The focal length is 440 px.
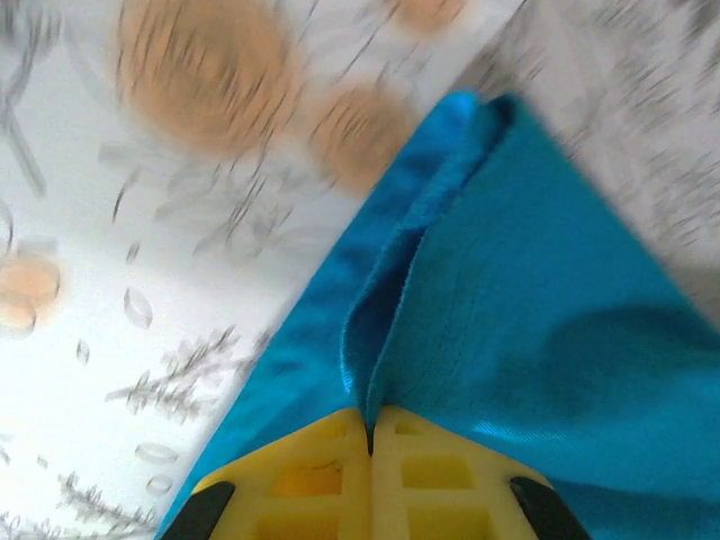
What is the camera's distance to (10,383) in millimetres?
108

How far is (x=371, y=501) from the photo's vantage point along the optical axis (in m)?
0.06

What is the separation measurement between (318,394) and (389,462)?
67mm

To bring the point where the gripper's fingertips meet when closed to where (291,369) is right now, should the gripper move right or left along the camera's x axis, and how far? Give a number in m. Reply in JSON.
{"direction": "left", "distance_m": 0.023}

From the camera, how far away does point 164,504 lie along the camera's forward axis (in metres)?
0.13

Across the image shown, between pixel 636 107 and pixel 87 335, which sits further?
pixel 636 107

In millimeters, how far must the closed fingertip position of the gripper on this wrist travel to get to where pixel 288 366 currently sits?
41

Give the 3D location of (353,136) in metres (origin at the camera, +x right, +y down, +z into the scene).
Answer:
(-0.003, -0.035, 0.113)

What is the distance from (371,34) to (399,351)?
0.09 meters

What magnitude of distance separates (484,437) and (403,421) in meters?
0.08

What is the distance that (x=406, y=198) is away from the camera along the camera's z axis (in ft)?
0.40

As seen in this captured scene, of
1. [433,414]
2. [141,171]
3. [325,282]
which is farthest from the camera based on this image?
[433,414]

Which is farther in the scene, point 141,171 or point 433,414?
point 433,414

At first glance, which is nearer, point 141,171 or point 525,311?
point 141,171

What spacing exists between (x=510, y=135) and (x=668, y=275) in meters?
0.09

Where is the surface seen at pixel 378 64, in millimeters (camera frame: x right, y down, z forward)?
(4, -52, 109)

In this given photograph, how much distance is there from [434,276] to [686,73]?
0.10 metres

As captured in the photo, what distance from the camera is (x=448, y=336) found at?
13.9cm

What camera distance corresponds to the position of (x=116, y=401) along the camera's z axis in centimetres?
11.7

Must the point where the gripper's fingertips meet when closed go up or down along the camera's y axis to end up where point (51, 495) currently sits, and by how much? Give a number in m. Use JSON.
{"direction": "down", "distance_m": 0.028}

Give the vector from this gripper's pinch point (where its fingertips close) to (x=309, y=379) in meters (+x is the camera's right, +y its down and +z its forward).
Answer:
(-0.018, -0.002, 0.036)

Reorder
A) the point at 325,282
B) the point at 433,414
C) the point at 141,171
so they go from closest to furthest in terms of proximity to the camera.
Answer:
the point at 141,171 → the point at 325,282 → the point at 433,414

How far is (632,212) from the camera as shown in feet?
0.48

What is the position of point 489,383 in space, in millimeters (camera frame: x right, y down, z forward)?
(43, 38, 148)

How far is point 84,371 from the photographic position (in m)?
0.11

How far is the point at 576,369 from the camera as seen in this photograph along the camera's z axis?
15.7 cm

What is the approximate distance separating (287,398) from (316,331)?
23 mm
